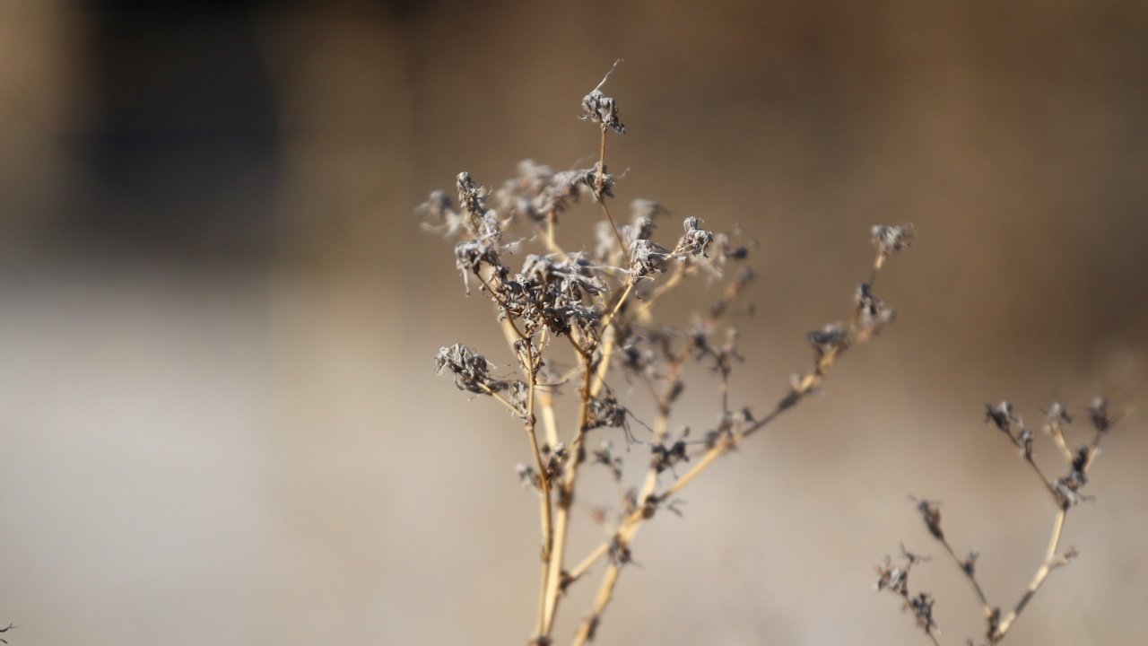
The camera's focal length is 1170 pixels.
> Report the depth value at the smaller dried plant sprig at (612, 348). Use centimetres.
29.5
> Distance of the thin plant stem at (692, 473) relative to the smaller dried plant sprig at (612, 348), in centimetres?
3.8
